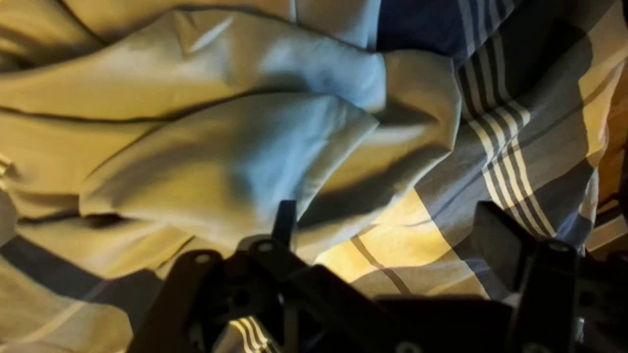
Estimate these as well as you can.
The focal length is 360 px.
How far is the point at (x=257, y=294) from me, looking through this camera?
11.5 cm
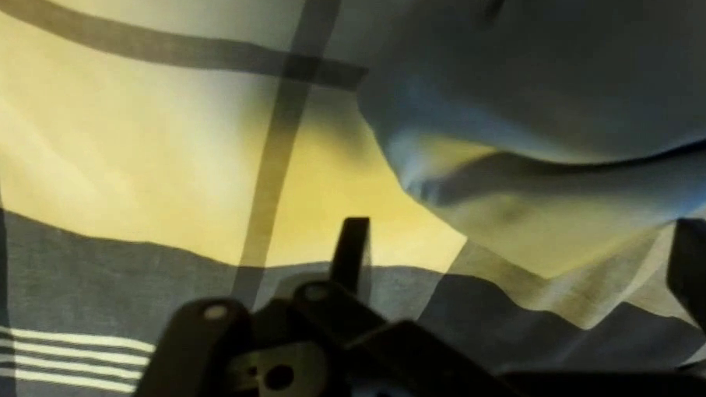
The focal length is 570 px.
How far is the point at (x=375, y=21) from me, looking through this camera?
15.0 cm
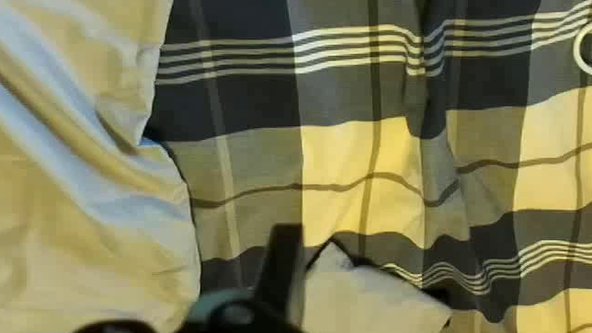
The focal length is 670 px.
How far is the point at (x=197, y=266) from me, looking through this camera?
73.2 cm
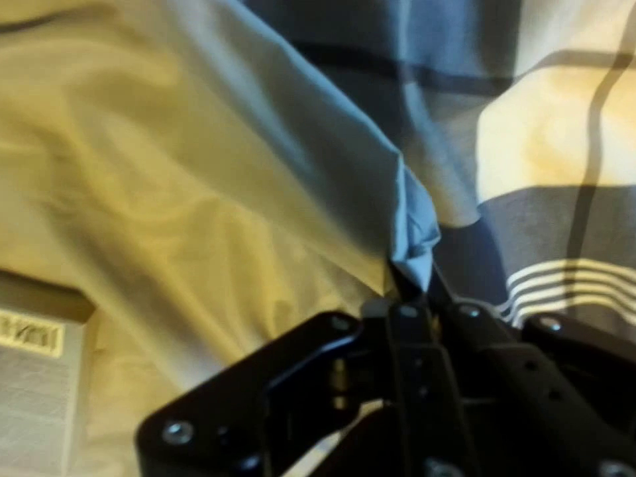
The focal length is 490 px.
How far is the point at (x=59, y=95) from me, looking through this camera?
25.0 cm
